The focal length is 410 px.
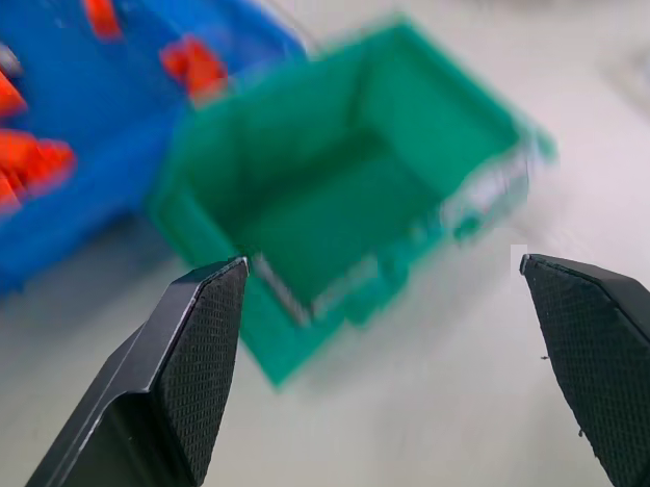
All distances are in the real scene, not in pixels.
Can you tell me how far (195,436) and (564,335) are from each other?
0.242ft

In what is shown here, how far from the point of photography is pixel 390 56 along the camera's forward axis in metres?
0.251

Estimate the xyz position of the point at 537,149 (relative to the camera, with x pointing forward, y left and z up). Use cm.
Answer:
(23.0, -12.0, 5.3)

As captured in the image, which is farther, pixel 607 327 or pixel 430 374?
pixel 430 374

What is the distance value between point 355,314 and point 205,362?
0.366ft

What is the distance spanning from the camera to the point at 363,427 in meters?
0.191

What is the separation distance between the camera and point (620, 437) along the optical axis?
67 mm

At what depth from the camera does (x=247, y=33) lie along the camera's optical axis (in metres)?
0.251

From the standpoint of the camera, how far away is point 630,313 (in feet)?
0.219

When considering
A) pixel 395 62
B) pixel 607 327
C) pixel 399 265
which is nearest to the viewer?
pixel 607 327

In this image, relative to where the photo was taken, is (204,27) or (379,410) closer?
(379,410)

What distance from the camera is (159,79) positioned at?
0.924 feet

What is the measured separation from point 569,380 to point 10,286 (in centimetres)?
23.5

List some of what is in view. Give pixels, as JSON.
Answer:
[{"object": "green bin", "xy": [338, 151]}]

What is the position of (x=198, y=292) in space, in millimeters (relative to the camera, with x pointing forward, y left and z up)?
(73, 23, -9)

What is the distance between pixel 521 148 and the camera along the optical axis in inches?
8.81

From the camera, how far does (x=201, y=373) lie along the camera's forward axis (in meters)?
0.070
